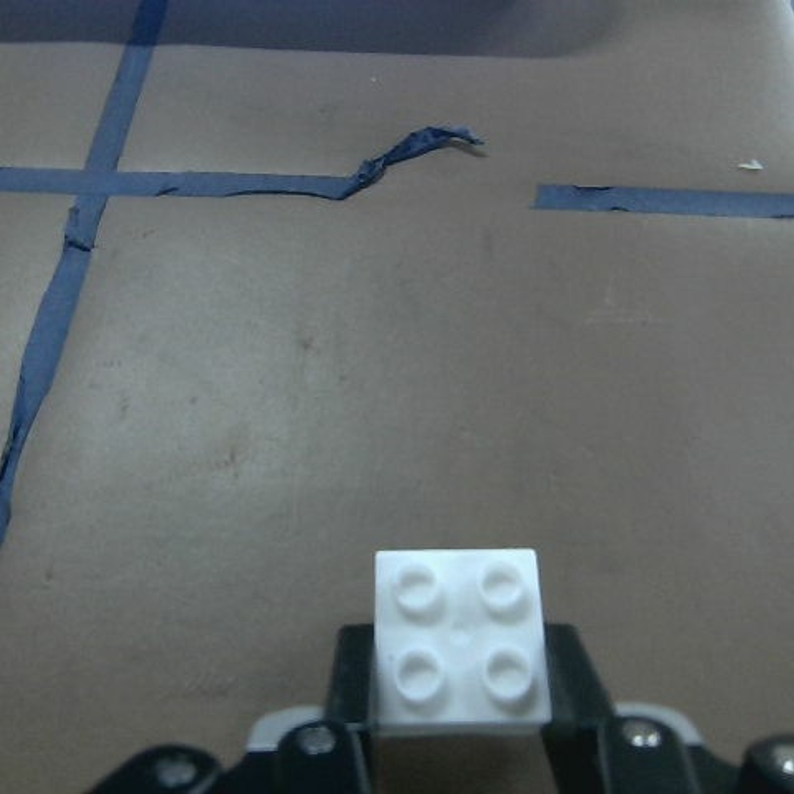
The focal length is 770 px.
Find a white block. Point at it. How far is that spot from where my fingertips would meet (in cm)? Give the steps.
Where the fingertips would meet: at (456, 674), depth ≈ 16.0 cm
White block: at (460, 665), depth ≈ 14.2 cm
Forward = object depth - fingertip depth = 14.2 - 16.0 = -1.8 cm
Right of the fingertips ≈ -0.1 cm
Down from the fingertips ≈ -0.8 cm
Straight-line distance = √(forward² + right² + down²) = √((-1.8)² + (-0.1)² + (-0.8)²) = 2.0 cm
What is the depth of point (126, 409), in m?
0.200
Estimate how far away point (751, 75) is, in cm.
26.6
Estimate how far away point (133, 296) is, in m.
0.217
